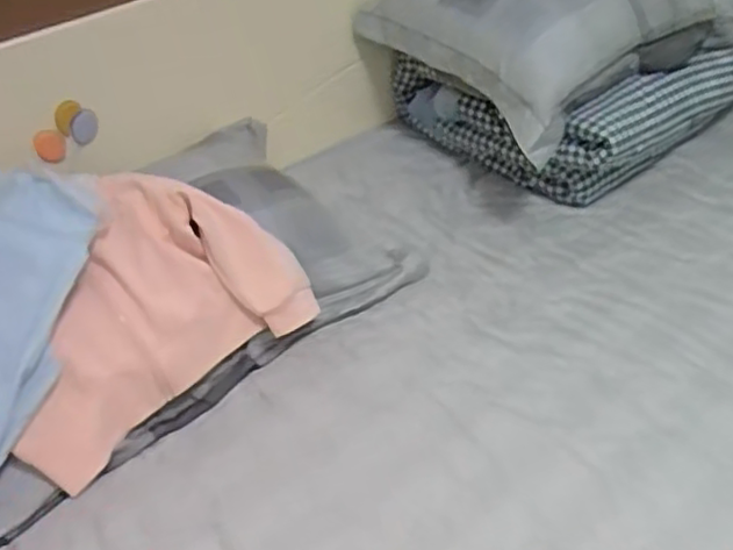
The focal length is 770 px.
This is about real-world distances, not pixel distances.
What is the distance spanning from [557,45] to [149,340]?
0.835 meters

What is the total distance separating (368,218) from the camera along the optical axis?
1.366 m

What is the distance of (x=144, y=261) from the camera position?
1.024 m

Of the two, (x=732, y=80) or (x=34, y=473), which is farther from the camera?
(x=732, y=80)

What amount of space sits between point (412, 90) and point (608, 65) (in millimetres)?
429

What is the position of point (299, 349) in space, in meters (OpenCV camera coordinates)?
(-0.098, 0.107, 1.115)

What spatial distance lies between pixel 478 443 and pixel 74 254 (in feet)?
1.820

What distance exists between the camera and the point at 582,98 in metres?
1.297

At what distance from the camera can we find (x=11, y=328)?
928 mm

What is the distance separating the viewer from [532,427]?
0.998 meters

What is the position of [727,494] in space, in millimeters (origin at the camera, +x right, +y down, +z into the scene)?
(409, 249, 912)

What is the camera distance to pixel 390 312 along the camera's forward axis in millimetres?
1152

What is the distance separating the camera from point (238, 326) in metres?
1.063

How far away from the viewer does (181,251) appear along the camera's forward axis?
3.426 ft

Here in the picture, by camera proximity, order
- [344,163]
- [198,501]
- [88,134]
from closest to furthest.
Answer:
[198,501]
[88,134]
[344,163]

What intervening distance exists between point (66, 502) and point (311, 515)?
310 mm

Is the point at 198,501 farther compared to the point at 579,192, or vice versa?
the point at 579,192

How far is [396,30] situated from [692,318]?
748 mm

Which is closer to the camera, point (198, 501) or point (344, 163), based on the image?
point (198, 501)

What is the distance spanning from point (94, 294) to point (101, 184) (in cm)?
15.8

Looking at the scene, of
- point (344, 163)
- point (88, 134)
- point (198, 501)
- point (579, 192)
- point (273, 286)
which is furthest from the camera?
point (344, 163)

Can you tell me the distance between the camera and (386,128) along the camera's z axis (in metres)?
1.616

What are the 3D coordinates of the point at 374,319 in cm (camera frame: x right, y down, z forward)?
(1.2, 6.5, 115.4)
